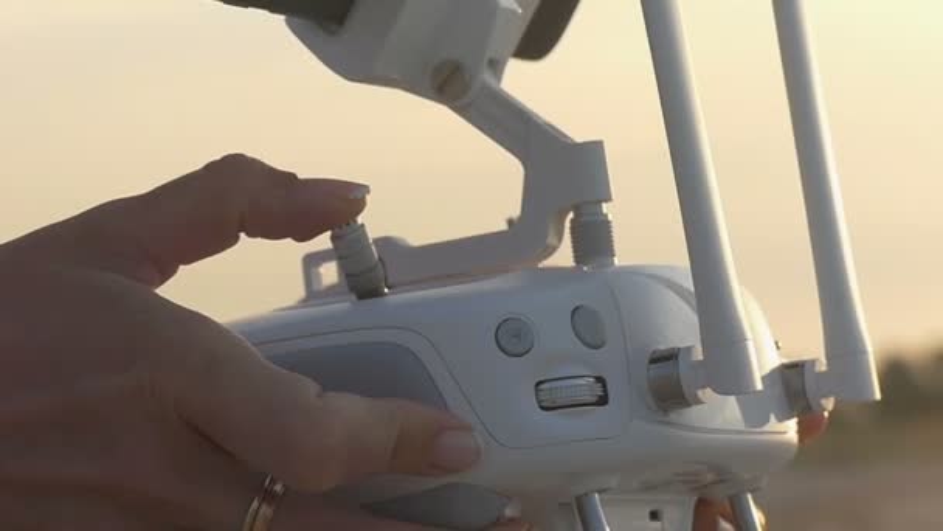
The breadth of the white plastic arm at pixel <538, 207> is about 5.1 cm.
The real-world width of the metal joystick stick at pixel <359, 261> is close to 0.8 cm.
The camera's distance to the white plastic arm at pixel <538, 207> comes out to 60.7 cm.
